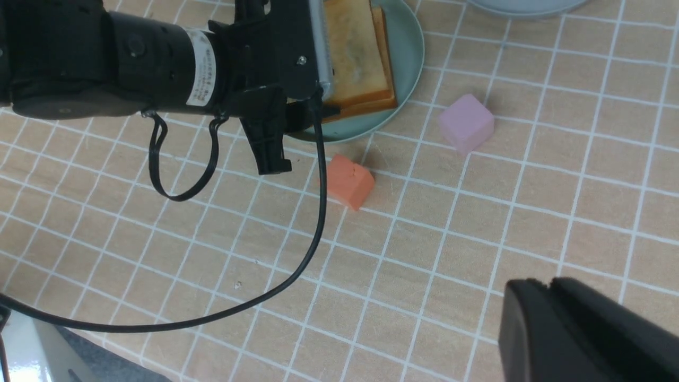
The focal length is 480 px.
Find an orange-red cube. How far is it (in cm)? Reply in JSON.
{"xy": [350, 176], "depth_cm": 43.3}
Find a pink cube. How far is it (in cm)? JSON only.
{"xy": [465, 120], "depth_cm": 42.2}
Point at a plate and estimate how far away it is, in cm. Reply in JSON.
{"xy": [342, 130], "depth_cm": 48.6}
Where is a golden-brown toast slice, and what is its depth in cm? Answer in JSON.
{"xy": [362, 84], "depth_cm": 44.4}
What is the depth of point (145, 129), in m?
0.55
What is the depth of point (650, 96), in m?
0.42
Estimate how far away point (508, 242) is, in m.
0.41
